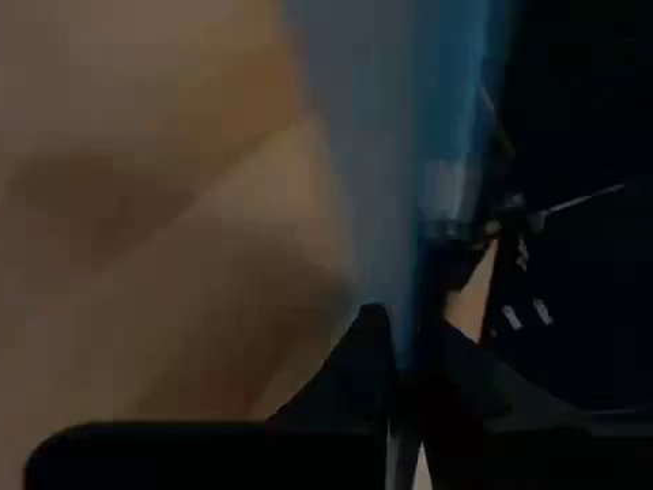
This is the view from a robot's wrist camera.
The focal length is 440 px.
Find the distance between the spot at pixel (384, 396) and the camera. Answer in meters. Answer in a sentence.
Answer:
The distance from the camera to the spot at pixel (384, 396) is 0.065 m.
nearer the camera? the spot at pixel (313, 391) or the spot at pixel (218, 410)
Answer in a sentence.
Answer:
The nearer to the camera, of the spot at pixel (313, 391) and the spot at pixel (218, 410), is the spot at pixel (313, 391).
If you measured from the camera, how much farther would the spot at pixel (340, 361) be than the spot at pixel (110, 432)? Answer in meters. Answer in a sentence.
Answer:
The difference in camera distance, the spot at pixel (340, 361) minus the spot at pixel (110, 432), is 0.039 m.
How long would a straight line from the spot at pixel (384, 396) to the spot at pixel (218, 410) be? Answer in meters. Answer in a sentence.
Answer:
From the spot at pixel (384, 396) to the spot at pixel (218, 410) it is 0.142 m.
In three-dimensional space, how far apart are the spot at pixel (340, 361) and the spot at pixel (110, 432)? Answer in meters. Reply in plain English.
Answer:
Straight-line distance, the spot at pixel (340, 361) to the spot at pixel (110, 432): 0.044 m.
